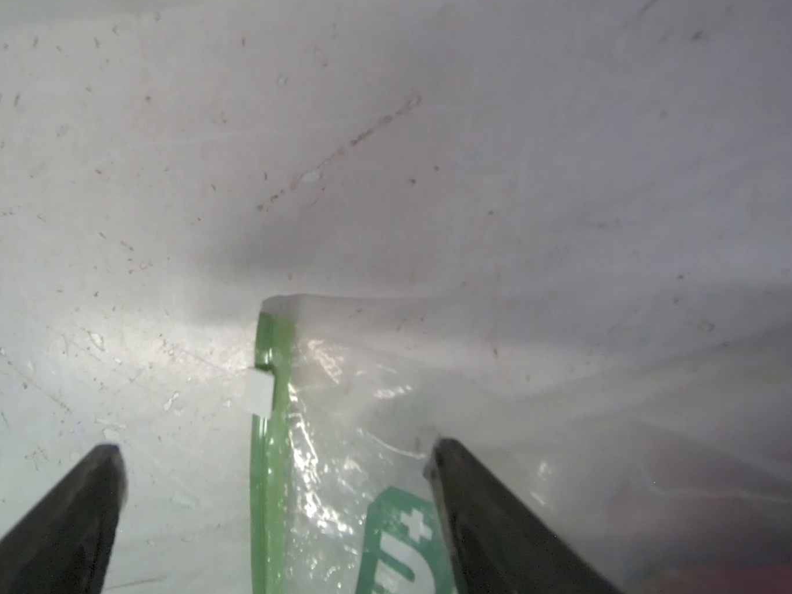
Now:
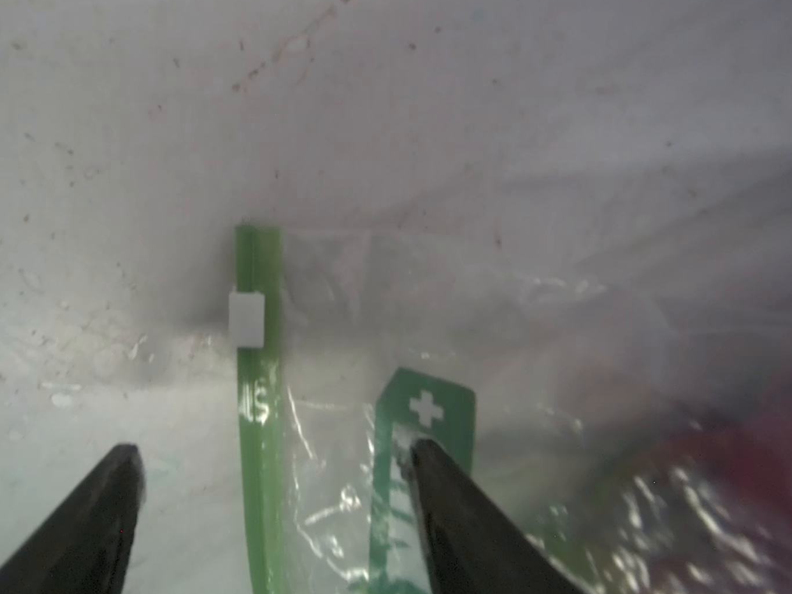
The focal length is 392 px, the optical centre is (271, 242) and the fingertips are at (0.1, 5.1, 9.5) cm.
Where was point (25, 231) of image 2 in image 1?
[95, 303]
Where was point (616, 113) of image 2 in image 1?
[616, 245]
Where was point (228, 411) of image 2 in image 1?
[242, 464]
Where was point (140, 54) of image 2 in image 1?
[187, 180]
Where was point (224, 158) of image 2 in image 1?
[248, 261]
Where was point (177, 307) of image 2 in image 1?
[204, 374]
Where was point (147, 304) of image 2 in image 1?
[181, 368]
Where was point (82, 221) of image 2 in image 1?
[136, 300]
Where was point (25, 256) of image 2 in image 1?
[93, 321]
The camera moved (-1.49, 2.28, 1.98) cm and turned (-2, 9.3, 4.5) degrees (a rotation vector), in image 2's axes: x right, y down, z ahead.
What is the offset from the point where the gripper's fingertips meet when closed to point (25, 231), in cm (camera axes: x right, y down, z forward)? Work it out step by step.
Same point in image 1: (95, 303)
Lens distortion: small
Without the rotation = (95, 303) rotated by (2, -9.3, -4.5) degrees = (19, 311)
Shift in y = 311 - 231 = 80 px
Pixels from centre = 311 - 242 = 69 px
Depth = (focal length · move down - pixels from centre · move ahead) / shift = (392 · 2.28 - 69 · 1.98) / 80 = (893.76 - 136.62) / 80 = 757.14 / 80 = 9.5 cm
Right of the camera = (x - centre x) · depth / focal length = (25 - 271) · 9.5 / 392 = -6.0 cm
Down from the camera = (y - centre y) · depth / focal length = (231 - 242) · 9.5 / 392 = -0.3 cm
From the fingertips = (right, down, depth) - fingertips = (-6.0, -0.3, 9.5) - (0.1, 5.1, 9.5) = (-6.1, -5.4, 0.0) cm
Would the fingertips close on that exact spot? no
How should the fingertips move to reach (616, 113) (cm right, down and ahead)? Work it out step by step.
Same point in image 1: (616, 245)
Lens distortion: small
Without the rotation = (616, 245) rotated by (2, -9.3, -4.5) degrees = (516, 210)
Shift in x = 516 - 616 = -100 px
Pixels from centre = 516 - 271 = 245 px
Depth = (focal length · move right - pixels from centre · move ahead) / shift = (392 · (-1.49) - 245 · 1.98) / (-100) = (-584.08 - 485.1) / (-100) = -1069.18 / (-100) = 10.7 cm
Right of the camera ≈ 9.5 cm
Down from the camera ≈ -3.3 cm
From the fingertips = (right, down, depth) - fingertips = (9.5, -3.3, 10.7) - (0.1, 5.1, 9.5) = (9.4, -8.4, 1.2) cm
Would the fingertips close on that exact spot? no
